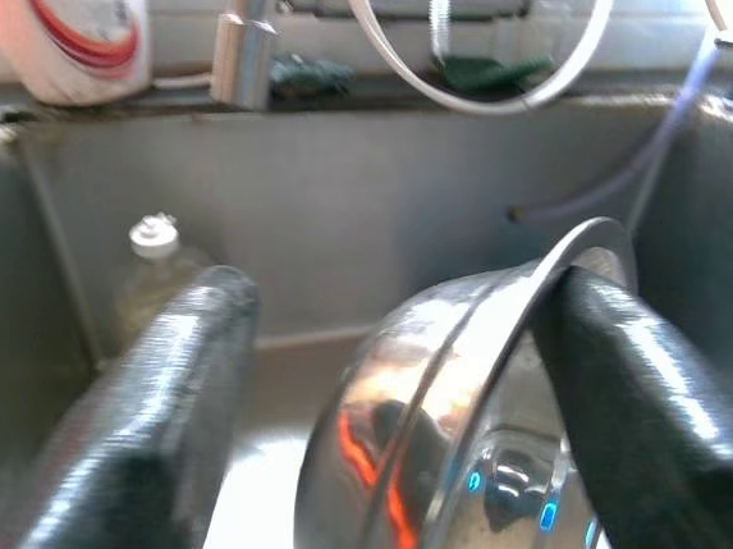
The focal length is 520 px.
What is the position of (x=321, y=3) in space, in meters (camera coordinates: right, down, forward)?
(-0.030, -0.182, 0.336)

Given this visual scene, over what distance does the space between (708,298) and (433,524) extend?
45.3 centimetres

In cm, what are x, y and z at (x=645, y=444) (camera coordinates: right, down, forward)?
(3.5, 2.2, 6.5)

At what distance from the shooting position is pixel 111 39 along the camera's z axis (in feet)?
1.046

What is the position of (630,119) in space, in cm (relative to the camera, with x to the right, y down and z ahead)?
(22.6, -13.3, 43.3)

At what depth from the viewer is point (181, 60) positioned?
14.97 inches

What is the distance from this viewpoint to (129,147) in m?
0.345

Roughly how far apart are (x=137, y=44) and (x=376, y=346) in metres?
0.330

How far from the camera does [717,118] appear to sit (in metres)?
0.404

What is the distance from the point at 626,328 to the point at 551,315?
1.8 cm

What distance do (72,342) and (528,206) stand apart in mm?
396

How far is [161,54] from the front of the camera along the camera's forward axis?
0.376 meters

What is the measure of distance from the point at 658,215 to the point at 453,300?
1.476ft

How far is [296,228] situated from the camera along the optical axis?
0.413 metres

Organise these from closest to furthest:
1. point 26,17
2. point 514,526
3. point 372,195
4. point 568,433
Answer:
point 568,433 < point 514,526 < point 26,17 < point 372,195

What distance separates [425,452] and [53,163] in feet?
1.168

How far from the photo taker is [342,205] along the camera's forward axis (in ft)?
1.353

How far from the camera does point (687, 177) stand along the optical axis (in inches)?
17.04

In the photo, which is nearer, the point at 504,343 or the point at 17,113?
the point at 504,343

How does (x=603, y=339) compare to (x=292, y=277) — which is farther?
(x=292, y=277)

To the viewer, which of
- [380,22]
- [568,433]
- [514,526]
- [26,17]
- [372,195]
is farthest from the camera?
[372,195]

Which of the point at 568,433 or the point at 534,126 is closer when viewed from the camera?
the point at 568,433

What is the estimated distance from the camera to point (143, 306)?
0.341 m
